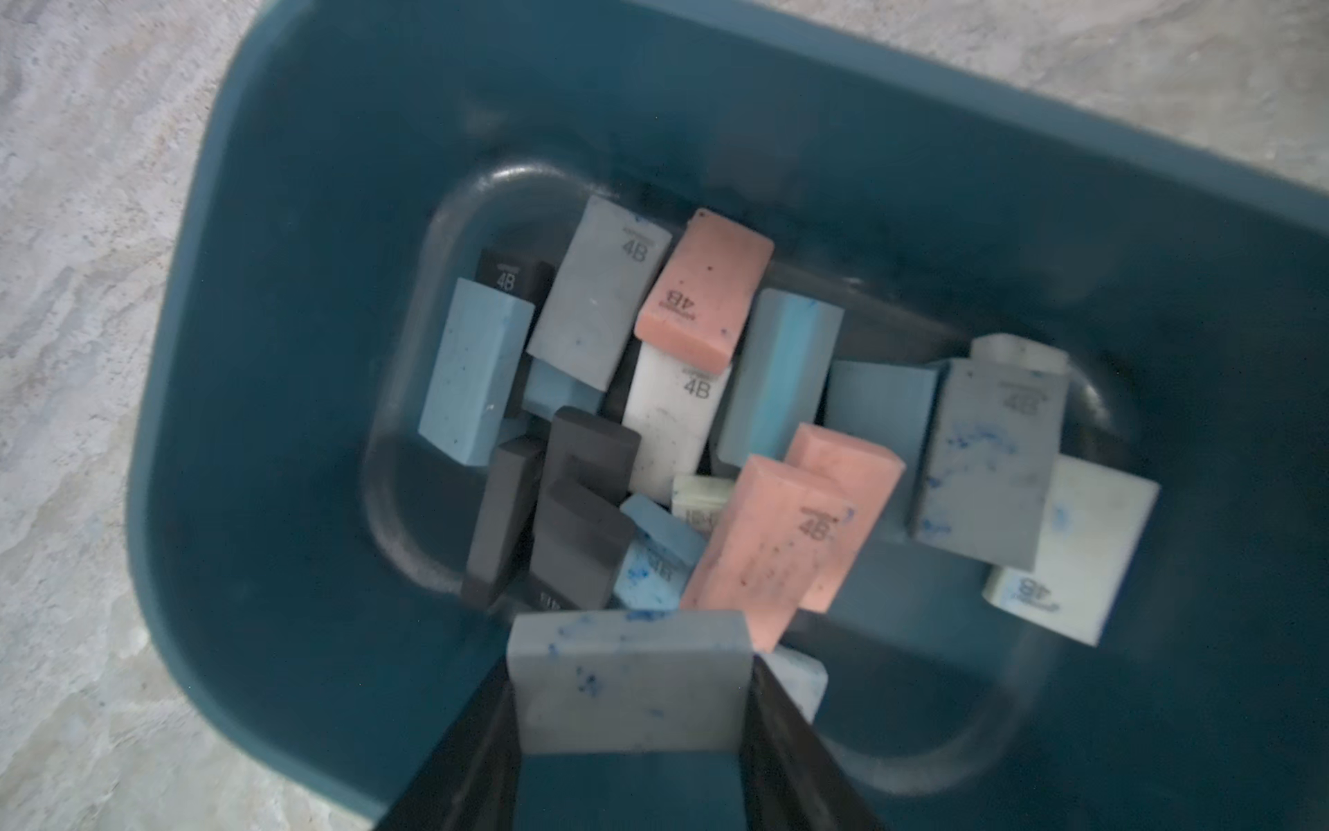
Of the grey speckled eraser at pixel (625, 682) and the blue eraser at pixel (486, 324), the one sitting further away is the blue eraser.
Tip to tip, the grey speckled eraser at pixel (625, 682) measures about 4.2 cm.
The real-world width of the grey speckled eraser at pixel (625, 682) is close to 2.5 cm.
